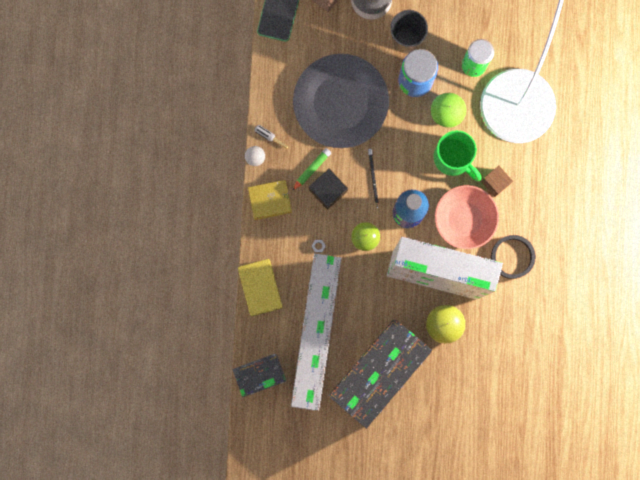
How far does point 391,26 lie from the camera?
2.783m

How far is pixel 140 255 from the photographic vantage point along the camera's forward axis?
3637 mm

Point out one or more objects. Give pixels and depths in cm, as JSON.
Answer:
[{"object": "cup", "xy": [408, 30], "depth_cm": 288.8}, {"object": "bottle", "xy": [410, 208], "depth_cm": 266.2}]

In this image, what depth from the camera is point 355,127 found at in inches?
112.83

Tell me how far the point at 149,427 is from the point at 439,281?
1254 mm

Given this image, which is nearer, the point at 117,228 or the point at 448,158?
the point at 448,158

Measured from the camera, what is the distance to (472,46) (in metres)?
2.752

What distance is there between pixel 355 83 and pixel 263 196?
31.7 centimetres

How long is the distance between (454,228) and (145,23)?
128.3 cm

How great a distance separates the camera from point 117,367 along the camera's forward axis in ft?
11.838

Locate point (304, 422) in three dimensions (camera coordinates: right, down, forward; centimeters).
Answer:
(-3.3, 38.4, 281.2)

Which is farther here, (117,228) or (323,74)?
(117,228)

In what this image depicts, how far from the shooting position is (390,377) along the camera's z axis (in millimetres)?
2724

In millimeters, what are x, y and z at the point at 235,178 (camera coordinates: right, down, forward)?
(-231, -168, 3657)

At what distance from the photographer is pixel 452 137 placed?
2.845 metres

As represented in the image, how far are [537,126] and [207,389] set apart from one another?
4.103 feet

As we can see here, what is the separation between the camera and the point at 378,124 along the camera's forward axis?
9.364 feet
